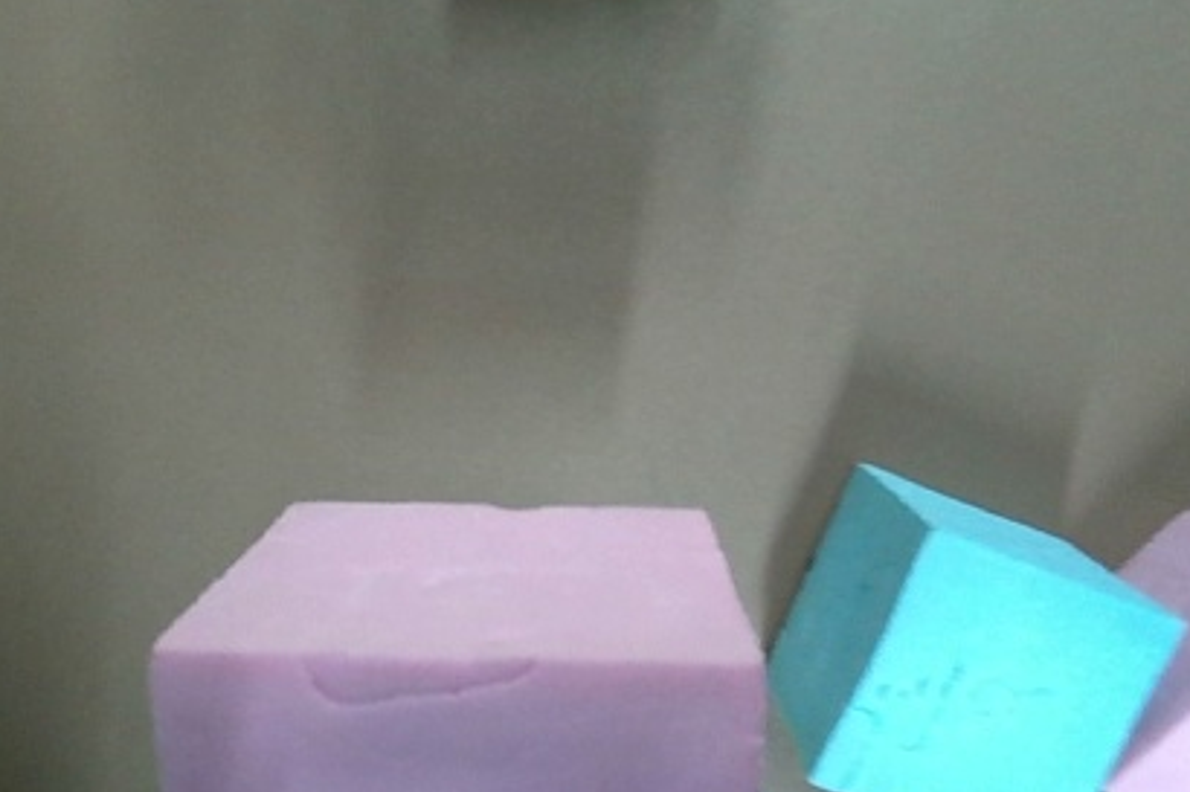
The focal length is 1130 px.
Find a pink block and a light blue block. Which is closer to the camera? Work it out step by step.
Pink block: pixel (462, 729), depth ≈ 11.3 cm
Light blue block: pixel (965, 671), depth ≈ 23.3 cm
Compare the depths: 11.3 < 23.3
Closer to the camera: pink block
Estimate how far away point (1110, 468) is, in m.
0.284
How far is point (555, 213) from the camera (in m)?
0.272
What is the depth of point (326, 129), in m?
0.268
